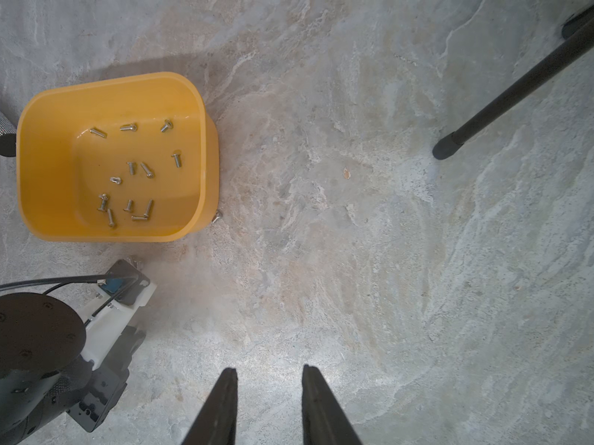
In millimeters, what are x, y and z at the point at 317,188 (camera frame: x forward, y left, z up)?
(301, -22, 36)

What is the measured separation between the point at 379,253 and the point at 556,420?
227 millimetres

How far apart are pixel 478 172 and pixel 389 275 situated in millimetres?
133

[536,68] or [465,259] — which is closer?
[536,68]

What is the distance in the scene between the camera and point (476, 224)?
0.284 meters

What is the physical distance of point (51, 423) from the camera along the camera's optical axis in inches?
12.87

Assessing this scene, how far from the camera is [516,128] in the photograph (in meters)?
0.283

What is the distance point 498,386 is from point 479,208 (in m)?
0.173

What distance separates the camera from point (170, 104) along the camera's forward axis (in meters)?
0.301

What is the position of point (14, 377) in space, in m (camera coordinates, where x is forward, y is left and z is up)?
(0.130, 0.173, -0.088)

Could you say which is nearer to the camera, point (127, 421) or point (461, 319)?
point (461, 319)

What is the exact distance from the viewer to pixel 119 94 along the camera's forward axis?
277 mm

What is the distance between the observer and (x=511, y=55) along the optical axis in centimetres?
28.5

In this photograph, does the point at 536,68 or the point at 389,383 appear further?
the point at 389,383

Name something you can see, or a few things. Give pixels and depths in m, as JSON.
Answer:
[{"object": "storage box", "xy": [46, 165], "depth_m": 0.299}]

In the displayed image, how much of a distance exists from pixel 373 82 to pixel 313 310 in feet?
0.827

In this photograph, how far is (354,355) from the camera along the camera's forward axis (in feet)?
0.954

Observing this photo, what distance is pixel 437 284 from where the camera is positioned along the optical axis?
0.285m
